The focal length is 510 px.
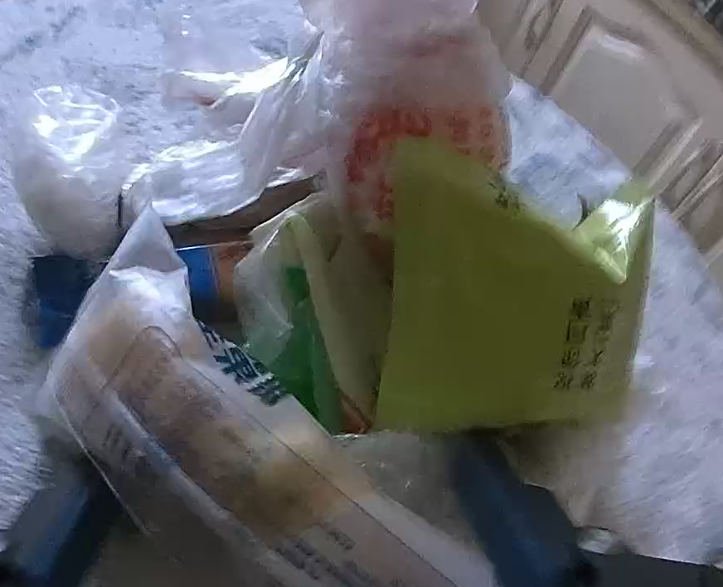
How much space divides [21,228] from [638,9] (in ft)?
2.760

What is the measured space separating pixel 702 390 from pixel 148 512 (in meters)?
0.225

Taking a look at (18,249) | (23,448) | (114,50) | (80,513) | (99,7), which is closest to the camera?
(80,513)

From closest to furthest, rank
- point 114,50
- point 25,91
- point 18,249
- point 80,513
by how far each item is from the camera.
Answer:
point 80,513, point 18,249, point 25,91, point 114,50

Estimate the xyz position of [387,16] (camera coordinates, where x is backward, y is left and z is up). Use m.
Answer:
(-0.089, -0.007, 0.053)

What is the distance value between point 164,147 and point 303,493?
5.53 inches

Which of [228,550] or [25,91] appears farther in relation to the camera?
[25,91]

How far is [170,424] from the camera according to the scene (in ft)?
0.256

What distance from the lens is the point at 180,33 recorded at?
8.44 inches

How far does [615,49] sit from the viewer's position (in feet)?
2.233

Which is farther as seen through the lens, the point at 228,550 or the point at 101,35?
the point at 101,35

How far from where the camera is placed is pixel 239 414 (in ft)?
0.256

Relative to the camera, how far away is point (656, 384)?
183 millimetres

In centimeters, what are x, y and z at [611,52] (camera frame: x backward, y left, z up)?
(-69.2, -41.8, 38.3)

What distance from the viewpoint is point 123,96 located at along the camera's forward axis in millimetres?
179

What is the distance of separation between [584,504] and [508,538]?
0.083 m

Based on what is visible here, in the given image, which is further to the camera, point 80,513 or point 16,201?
point 16,201

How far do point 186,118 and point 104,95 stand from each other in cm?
3.7

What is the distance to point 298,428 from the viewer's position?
80mm

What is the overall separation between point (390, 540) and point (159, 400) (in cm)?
4.4

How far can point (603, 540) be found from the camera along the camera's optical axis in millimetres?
73

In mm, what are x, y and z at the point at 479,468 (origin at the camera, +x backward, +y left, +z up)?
(-95, -24, -34)

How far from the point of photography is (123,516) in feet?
0.332
